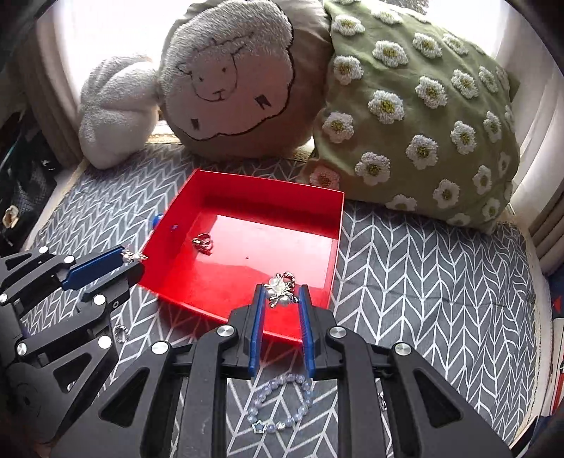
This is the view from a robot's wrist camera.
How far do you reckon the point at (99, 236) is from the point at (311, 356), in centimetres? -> 40.8 centimetres.
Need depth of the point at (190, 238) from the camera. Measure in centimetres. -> 28.5 centimetres.
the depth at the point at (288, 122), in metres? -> 0.306 metres.
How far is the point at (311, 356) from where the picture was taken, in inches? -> 2.8 inches.
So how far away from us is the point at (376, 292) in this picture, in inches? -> 9.3 inches.
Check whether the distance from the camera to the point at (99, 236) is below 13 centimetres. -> No.
